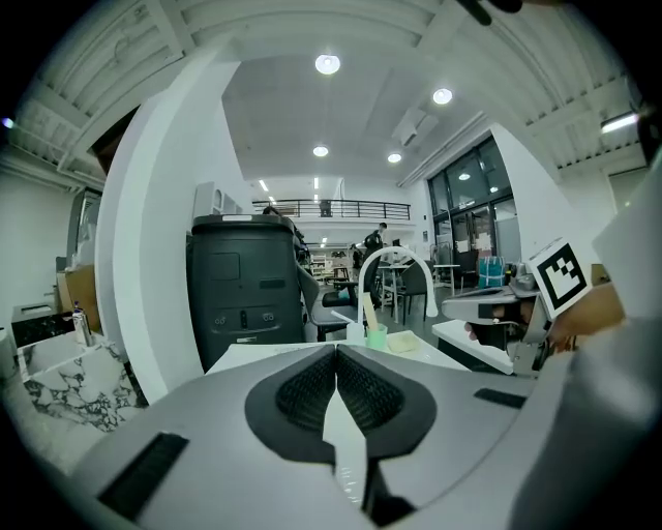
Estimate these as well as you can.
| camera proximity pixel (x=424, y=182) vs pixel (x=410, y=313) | pixel (x=410, y=313) |
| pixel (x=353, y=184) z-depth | 6.08 m |
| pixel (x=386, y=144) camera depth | 4.55 m |
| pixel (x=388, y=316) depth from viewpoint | 2.19 m |
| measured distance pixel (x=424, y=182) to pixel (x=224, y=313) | 7.40 m |
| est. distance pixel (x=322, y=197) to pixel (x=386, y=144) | 3.19 m |
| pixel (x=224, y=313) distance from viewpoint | 0.63 m |
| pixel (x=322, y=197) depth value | 6.16 m |
